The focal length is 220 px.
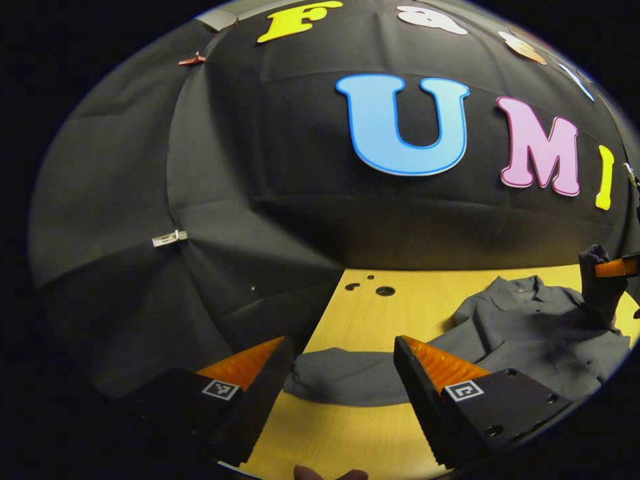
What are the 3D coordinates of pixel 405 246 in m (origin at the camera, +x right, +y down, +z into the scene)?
(0.247, 0.020, 0.585)

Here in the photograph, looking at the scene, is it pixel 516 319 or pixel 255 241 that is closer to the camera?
pixel 516 319

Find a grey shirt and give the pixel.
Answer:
(532,333)

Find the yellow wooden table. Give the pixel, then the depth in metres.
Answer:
[372,313], 0.454 metres

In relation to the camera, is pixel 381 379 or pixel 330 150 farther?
pixel 330 150

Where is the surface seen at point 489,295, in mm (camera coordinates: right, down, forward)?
(439, 165, 412)

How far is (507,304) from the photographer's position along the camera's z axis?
0.346 meters

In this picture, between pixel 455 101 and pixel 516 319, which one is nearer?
pixel 516 319

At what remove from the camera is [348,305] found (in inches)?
19.62

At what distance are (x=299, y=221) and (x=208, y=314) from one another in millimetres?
415

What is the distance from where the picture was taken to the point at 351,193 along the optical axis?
52.6 cm

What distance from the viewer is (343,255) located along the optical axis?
0.667m

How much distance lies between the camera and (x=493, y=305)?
0.364 meters

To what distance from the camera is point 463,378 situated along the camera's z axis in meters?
0.063

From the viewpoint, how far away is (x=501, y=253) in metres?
0.487

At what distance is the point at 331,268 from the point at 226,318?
38.2 centimetres

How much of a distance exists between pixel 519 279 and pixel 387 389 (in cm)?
54.7

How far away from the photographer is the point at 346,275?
26.01 inches

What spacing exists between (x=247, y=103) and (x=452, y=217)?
664 mm
